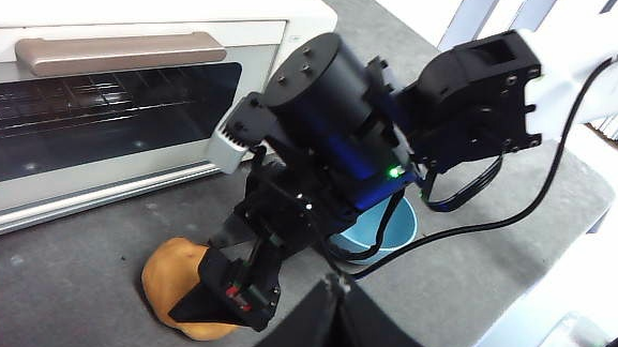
Which horizontal direction should the beige handle be moved so that it is in the centre of the image, not off to one side? Format: JSON
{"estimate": "right"}

With the blue bowl at (367, 226) as the goal, is the required motion of the beige handle to the left or to the right in the image? Format: JSON
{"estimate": "right"}

How does the blue bowl at (367, 226) compare with the beige handle in distance from the camera? Answer closer or farther. Format: JSON
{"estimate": "farther"}

Which way, up or down in the image, would the blue bowl at (367, 226) have to slide to end up at the beige handle? Format: JSON
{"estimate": "up"}

